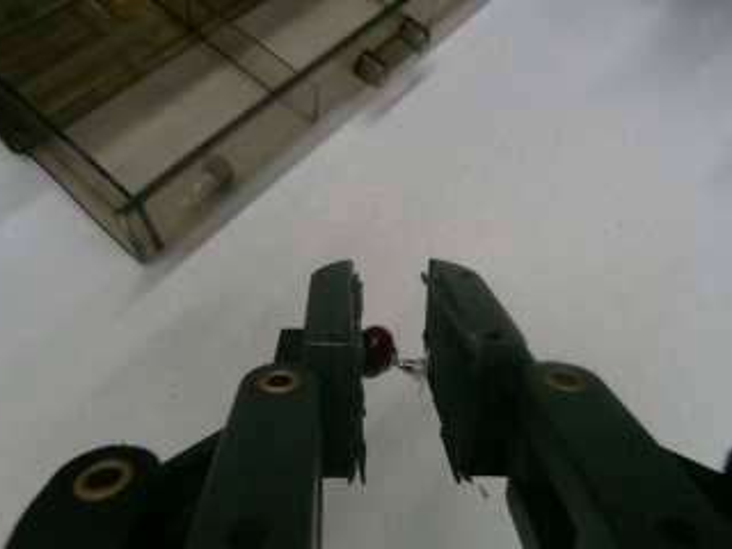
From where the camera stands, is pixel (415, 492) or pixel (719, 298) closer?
Pixel (415, 492)
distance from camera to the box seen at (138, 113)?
Around 0.173 m
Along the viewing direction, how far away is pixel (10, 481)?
Around 0.120 m
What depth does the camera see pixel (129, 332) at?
Around 0.140 m
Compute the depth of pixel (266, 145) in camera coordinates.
Around 0.162 m
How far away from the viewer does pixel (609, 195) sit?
Around 0.184 m
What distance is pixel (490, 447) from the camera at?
Around 0.071 m
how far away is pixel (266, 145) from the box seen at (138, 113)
Around 0.052 m
